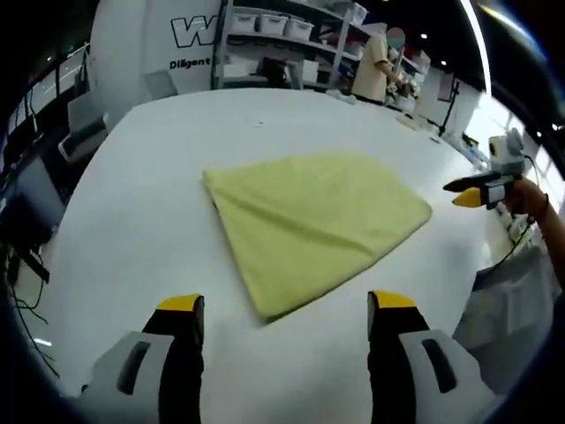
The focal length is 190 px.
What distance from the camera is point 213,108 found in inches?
20.84

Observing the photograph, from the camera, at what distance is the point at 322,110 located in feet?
2.206

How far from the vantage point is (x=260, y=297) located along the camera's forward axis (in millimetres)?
159

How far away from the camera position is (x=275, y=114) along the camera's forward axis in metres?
0.534

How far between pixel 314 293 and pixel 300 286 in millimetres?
16

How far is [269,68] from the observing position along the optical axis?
1.759 m

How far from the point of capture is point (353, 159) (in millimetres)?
378

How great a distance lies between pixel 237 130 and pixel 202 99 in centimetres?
42.2

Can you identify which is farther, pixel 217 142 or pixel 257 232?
pixel 217 142

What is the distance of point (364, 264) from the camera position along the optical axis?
0.200 meters

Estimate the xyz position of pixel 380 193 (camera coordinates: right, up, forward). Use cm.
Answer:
(17.2, 3.5, 31.1)

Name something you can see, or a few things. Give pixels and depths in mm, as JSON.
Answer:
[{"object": "yellow garment", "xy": [309, 221], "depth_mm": 235}, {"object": "person", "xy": [375, 62], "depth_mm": 1060}, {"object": "white table", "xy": [150, 177], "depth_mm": 252}]

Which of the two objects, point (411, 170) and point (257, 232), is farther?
point (411, 170)

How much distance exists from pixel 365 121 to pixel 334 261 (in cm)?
72.9

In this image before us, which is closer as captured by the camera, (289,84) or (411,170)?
(411,170)

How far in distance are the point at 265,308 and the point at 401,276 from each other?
0.171m

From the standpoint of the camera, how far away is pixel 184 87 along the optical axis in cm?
173.2

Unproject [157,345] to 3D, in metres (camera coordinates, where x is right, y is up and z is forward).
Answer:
(-0.052, -0.054, 0.047)
